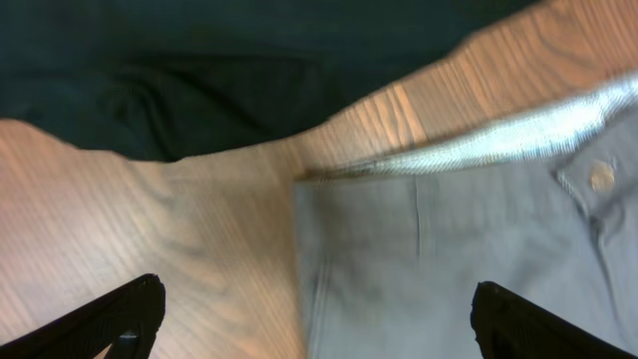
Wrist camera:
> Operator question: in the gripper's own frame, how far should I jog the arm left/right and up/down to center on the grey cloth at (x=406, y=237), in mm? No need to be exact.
58 millimeters to the right; 57 millimeters down
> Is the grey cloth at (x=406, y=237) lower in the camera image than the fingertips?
no
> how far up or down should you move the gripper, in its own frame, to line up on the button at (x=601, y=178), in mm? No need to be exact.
23 millimeters down
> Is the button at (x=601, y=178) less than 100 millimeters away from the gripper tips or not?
no
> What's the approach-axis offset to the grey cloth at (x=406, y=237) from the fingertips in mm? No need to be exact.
106 millimeters
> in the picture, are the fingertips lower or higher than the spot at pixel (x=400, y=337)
higher
